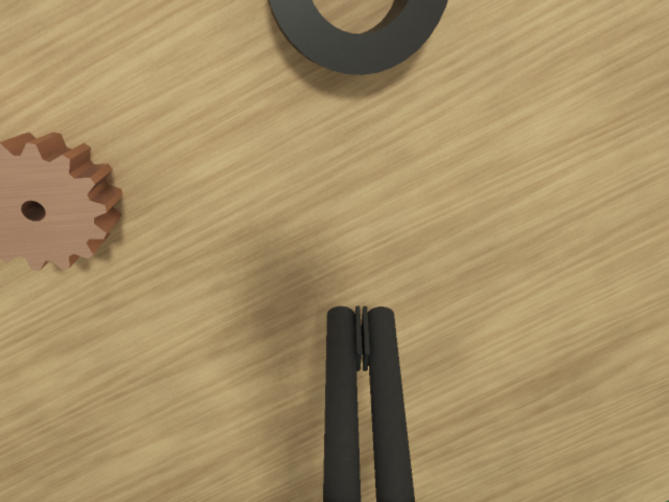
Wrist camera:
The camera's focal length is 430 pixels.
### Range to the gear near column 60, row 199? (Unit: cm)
roughly 13.9 cm

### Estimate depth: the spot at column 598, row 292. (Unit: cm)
roughly 21.1 cm

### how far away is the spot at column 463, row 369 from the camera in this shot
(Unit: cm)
roughly 22.0 cm

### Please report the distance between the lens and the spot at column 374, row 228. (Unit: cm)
roughly 17.9 cm

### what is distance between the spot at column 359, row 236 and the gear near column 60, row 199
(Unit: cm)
roughly 10.7 cm

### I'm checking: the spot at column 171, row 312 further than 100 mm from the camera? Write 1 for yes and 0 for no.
1

